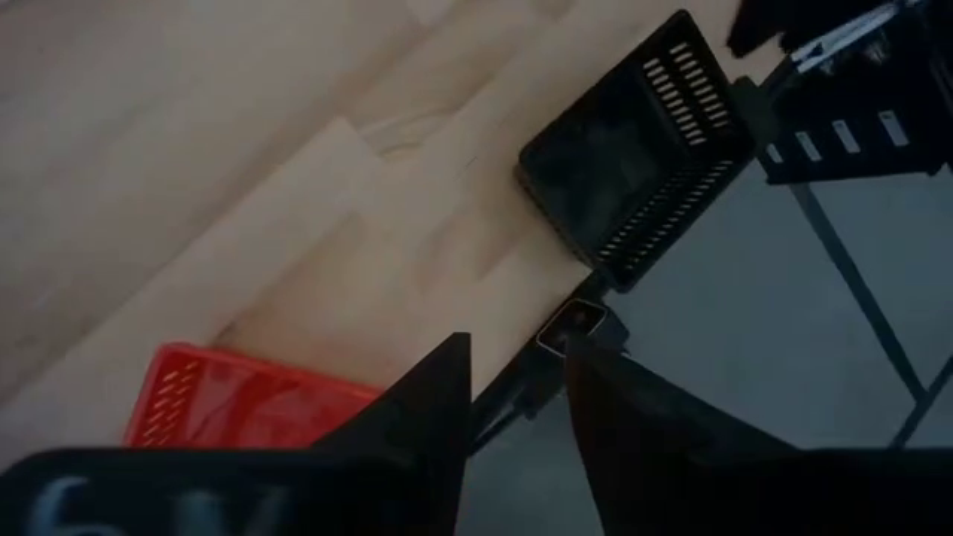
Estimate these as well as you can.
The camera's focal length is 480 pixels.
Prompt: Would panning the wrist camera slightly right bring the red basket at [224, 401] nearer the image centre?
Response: no

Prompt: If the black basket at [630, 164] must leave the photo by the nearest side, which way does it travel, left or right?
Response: right

